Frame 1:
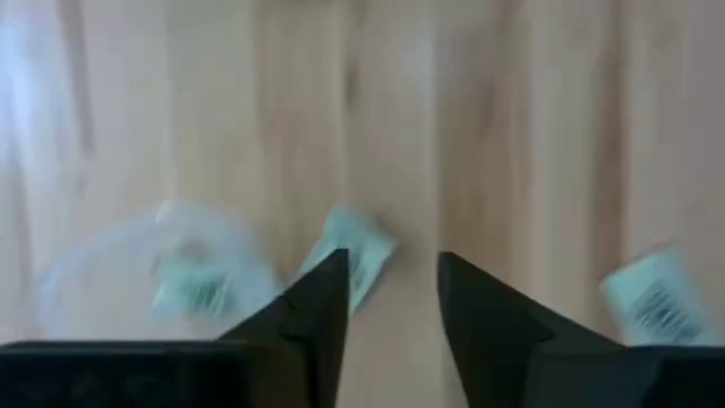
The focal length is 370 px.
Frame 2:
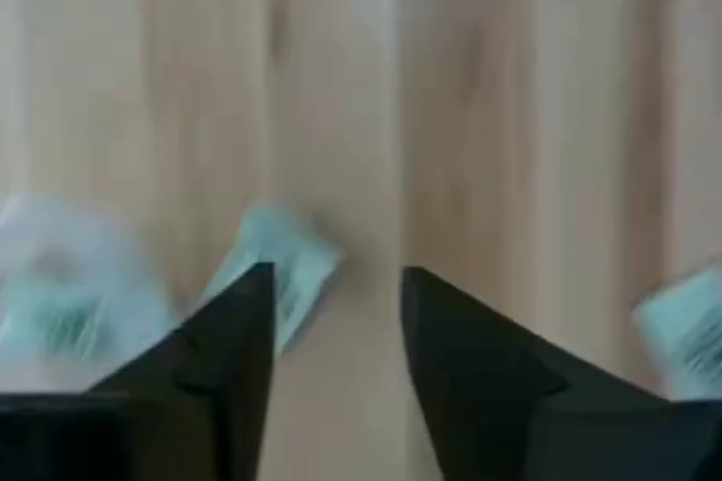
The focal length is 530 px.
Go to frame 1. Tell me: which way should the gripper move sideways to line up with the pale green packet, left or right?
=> right
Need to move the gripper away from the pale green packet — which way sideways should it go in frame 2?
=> left
